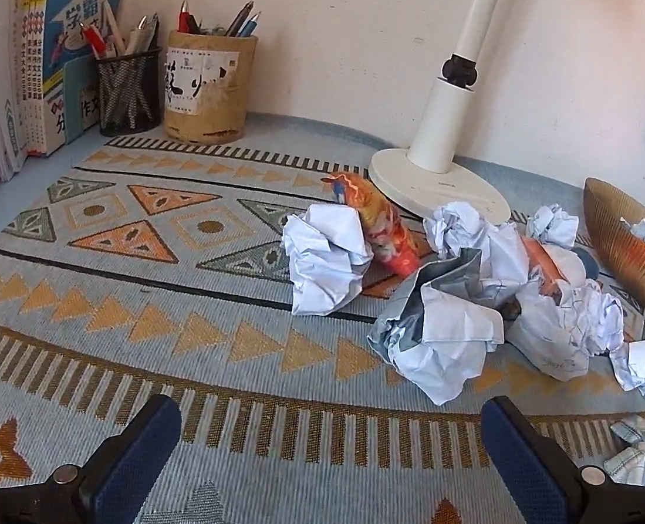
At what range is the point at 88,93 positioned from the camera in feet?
1.095

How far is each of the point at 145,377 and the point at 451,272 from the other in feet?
0.500

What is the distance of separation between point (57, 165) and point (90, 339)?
0.806 ft

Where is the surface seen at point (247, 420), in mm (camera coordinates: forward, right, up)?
(142, -32, -68)

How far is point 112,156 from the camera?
0.310 m

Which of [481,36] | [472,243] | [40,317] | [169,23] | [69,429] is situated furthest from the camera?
[169,23]

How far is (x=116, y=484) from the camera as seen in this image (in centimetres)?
5.9

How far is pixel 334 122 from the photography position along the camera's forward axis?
0.425 m

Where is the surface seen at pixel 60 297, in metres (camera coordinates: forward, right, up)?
(0.169, -0.153, -0.017)

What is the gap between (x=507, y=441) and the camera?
0.260ft

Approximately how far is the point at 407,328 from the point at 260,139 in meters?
0.308

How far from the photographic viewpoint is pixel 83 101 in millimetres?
332

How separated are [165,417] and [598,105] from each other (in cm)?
57.3

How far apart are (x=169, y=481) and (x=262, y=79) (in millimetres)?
418

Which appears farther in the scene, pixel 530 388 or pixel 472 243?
pixel 472 243

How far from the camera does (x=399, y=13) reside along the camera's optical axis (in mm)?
336

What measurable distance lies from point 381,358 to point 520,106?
0.396 m

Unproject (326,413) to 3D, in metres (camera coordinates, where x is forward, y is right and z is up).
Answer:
(0.152, 0.002, -0.068)

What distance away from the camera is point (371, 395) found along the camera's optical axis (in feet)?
0.538

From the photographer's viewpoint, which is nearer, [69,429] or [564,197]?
[69,429]

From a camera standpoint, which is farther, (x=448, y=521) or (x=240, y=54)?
(x=240, y=54)

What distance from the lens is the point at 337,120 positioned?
42.4 cm

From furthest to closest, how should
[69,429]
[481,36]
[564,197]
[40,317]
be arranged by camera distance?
1. [564,197]
2. [481,36]
3. [40,317]
4. [69,429]
